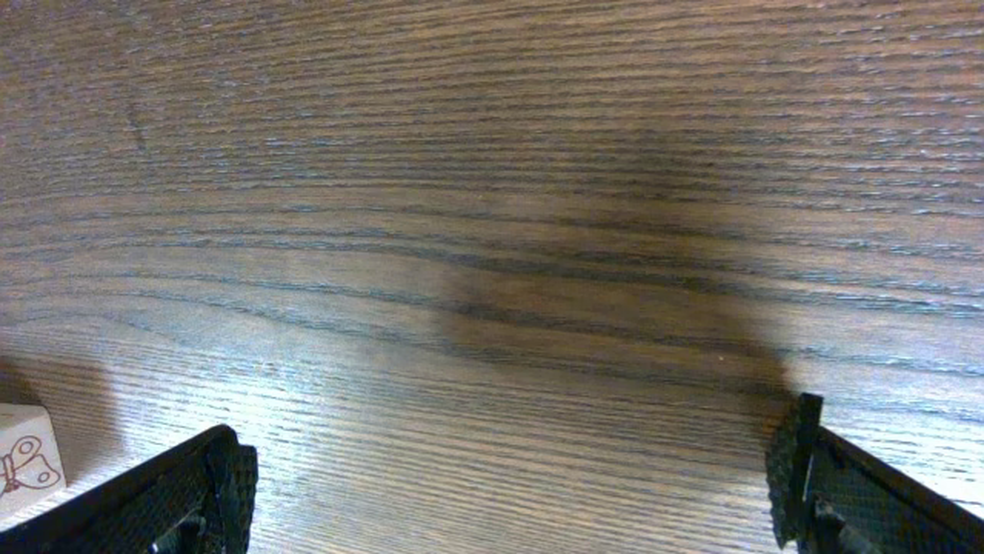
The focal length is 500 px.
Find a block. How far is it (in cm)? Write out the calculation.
Pixel: (33, 474)
Endpoints: (33, 407), (33, 502)
Apparent size = 502 - 407 = 95 px
True size: about 2.9 cm
Distance from the camera = focal length * true size / apparent size = 500 * 2.9 / 95 = 15.3 cm
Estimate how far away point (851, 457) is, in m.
0.074
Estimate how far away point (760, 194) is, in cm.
9.2
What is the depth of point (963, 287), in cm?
8.6
